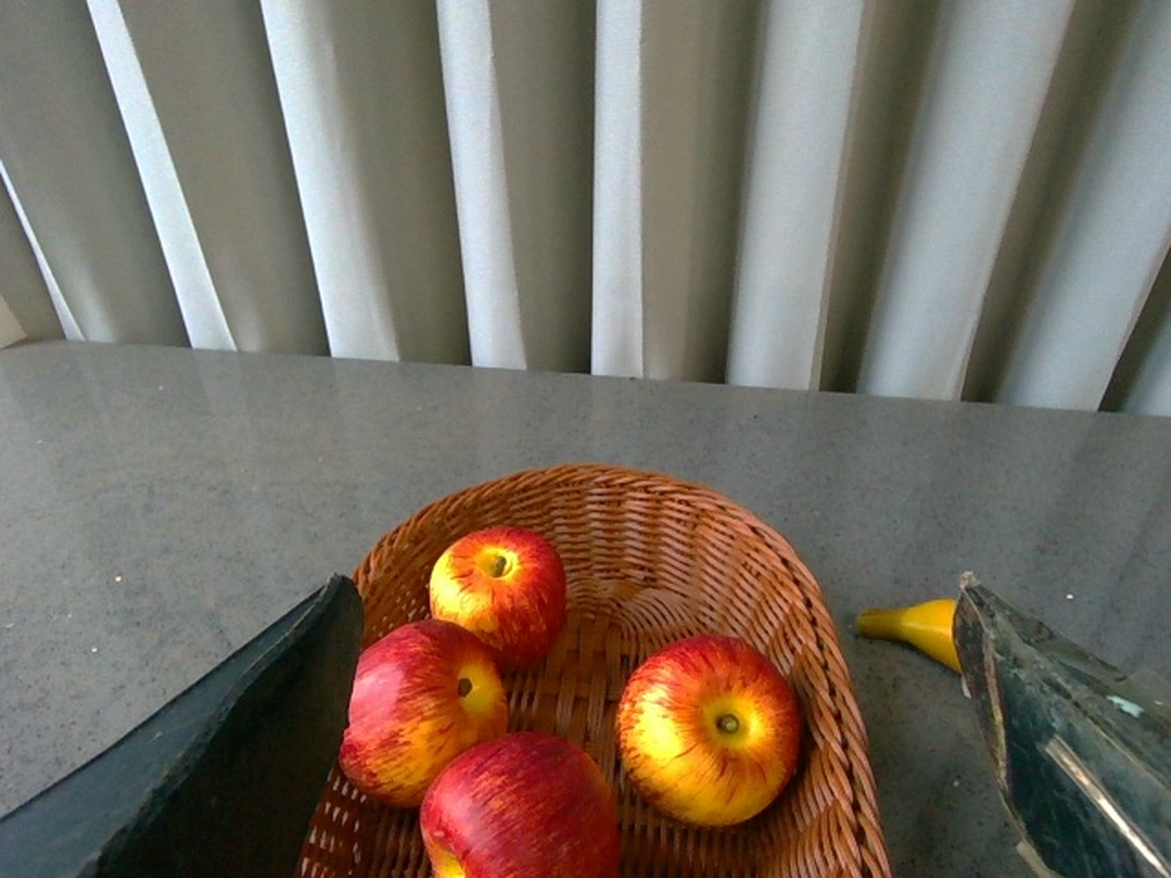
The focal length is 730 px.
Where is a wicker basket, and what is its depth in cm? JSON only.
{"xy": [668, 562], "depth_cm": 42.9}
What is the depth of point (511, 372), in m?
0.717
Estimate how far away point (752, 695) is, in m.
0.291
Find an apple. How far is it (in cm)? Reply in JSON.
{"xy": [709, 717], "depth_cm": 28.4}
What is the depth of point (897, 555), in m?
0.482
